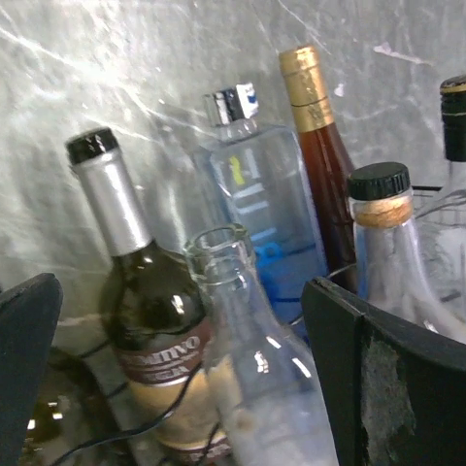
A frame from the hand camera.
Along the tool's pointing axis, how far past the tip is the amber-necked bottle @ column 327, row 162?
Around 174 mm to go.
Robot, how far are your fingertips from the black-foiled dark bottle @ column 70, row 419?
My estimate: 135 mm.
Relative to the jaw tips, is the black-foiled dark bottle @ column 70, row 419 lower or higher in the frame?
In the frame, the black-foiled dark bottle @ column 70, row 419 appears lower than the jaw tips.
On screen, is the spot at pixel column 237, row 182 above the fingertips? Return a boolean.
True.
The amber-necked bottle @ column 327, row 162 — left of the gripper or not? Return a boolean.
false
